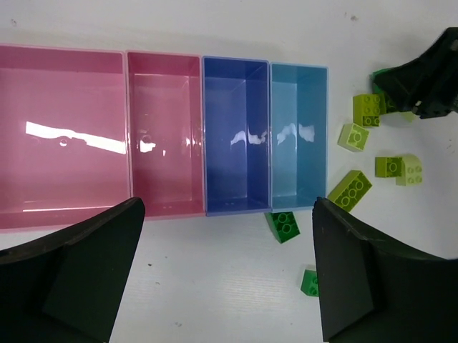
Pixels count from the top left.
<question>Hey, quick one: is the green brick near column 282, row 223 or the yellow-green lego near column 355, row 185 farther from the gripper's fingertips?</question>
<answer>The yellow-green lego.</answer>
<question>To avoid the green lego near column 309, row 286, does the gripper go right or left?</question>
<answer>Left.</answer>
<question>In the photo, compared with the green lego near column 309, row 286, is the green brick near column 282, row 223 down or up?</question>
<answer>Up.</answer>
